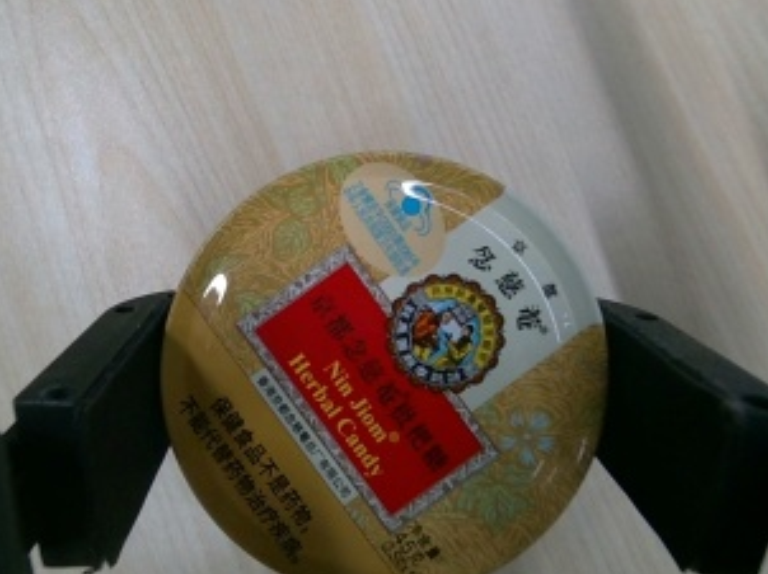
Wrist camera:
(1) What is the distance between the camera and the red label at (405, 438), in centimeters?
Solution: Around 7.3 centimeters.
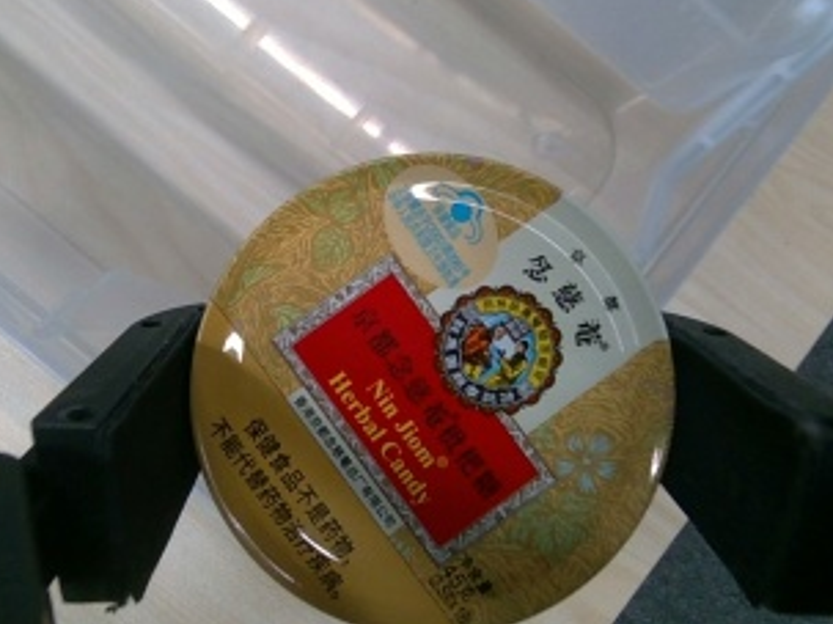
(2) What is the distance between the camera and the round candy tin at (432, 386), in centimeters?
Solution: Around 7.3 centimeters.
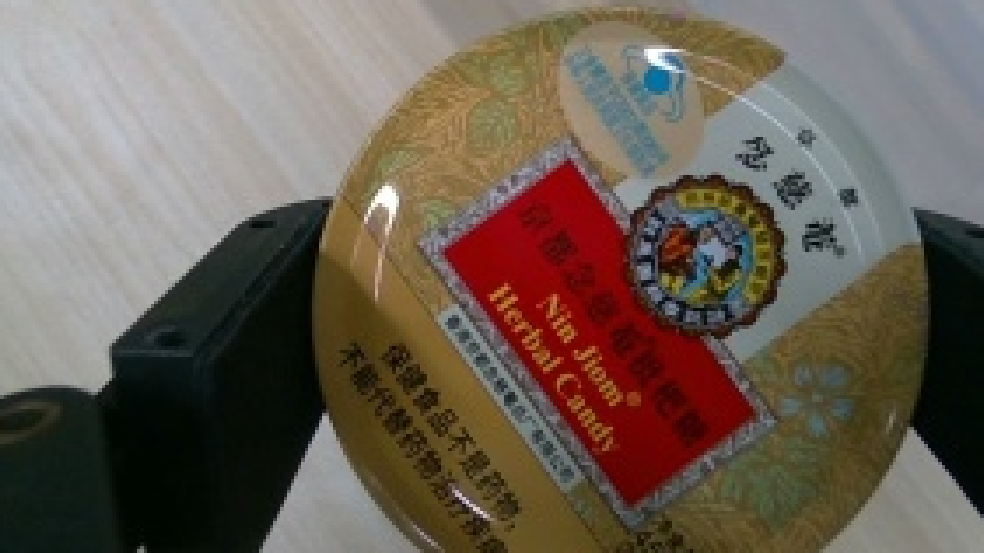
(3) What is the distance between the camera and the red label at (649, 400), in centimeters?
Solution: Around 7.3 centimeters.
